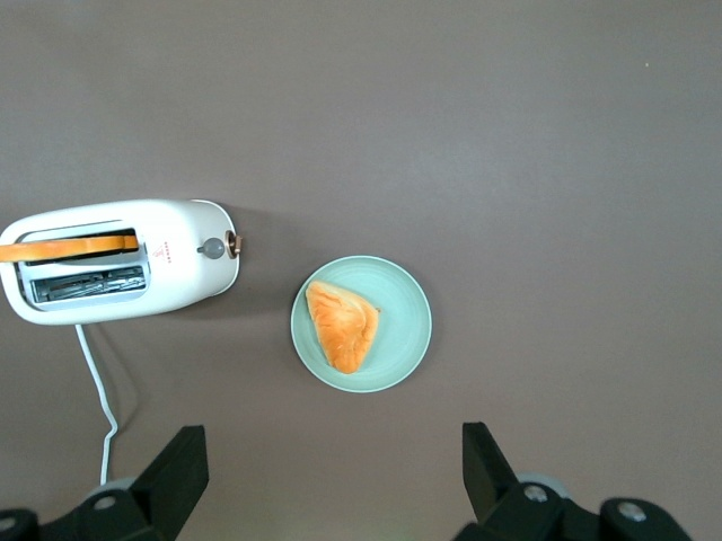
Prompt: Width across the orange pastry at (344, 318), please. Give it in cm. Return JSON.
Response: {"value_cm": 9.7}

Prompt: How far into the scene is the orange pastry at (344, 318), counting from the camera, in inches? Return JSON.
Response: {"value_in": 23.1}

